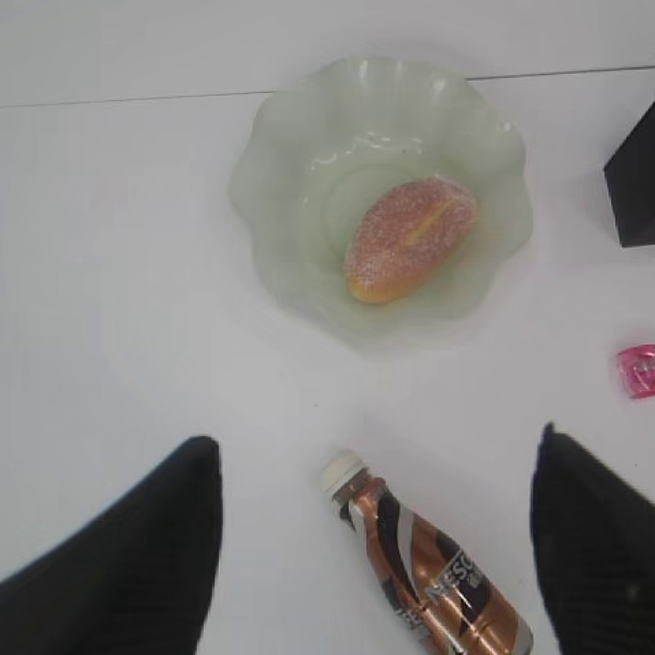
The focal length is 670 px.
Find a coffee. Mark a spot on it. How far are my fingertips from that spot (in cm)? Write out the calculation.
Where the fingertips would meet: pixel (377, 482), depth ≈ 12.0 cm
Coffee: pixel (432, 575), depth ≈ 40.9 cm
Ahead = object depth − fingertip depth = 40.9 − 12.0 = 28.9 cm
Right of the fingertips ≈ 3.9 cm
Down from the fingertips ≈ 13.1 cm
Total distance = √(ahead² + right² + down²) = √(28.9² + 3.9² + 13.1²) = 32.0 cm
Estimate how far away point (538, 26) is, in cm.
58.6
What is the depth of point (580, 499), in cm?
9.7
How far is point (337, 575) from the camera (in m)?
0.46
